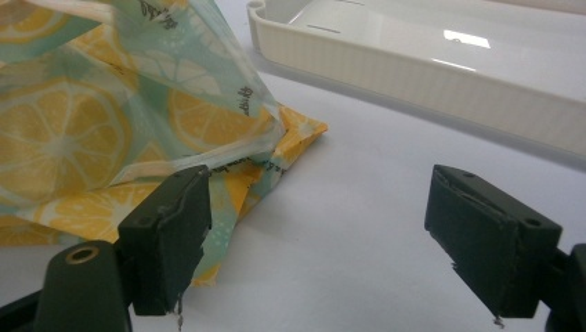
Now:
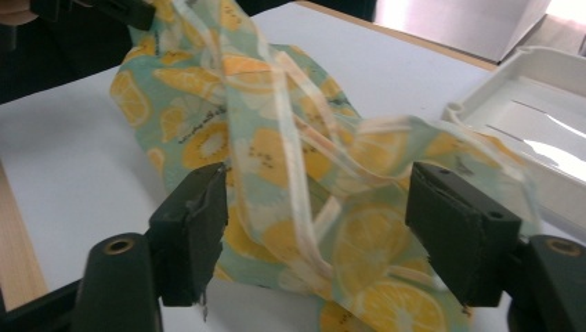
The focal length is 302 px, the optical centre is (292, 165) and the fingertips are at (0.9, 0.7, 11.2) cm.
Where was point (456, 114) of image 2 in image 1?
[256, 11]
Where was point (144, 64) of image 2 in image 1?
out of view
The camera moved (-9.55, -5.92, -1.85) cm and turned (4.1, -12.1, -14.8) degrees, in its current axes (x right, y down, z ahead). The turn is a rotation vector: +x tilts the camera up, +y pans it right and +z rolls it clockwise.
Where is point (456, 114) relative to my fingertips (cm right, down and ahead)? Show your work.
Same point in image 1: (256, 11)
Lens distortion: small
Without the rotation = (256, 11) rotated by (-4.1, 12.1, 14.8) degrees = (356, 40)
Shift in x = 356 - 456 = -100 px
Pixels from centre = 356 - 292 = 64 px
Depth = (focal length · move right - pixels from centre · move ahead) / shift = (302 · (-9.55) - 64 · (-1.85)) / (-100) = (-2884.1 - (-118.4)) / (-100) = -2765.7 / (-100) = 27.7 cm
Right of the camera ≈ 15.3 cm
Down from the camera ≈ -4.8 cm
From the fingertips = (right, down, depth) - fingertips = (15.3, -4.8, 27.7) - (0.9, 0.7, 11.2) = (14.4, -5.5, 16.5) cm
Is that point where the fingertips would close? no
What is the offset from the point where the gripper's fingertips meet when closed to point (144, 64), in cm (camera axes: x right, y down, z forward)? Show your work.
Same point in image 1: out of view, so can't triangulate
Depth by eye ≈ 23.0 cm
Right of the camera ≈ -11.4 cm
Down from the camera ≈ -7.8 cm
From the fingertips = (right, down, depth) - fingertips = (-11.4, -7.8, 23.0) - (0.9, 0.7, 11.2) = (-12.3, -8.5, 11.8) cm
Is that point where the fingertips would close? no
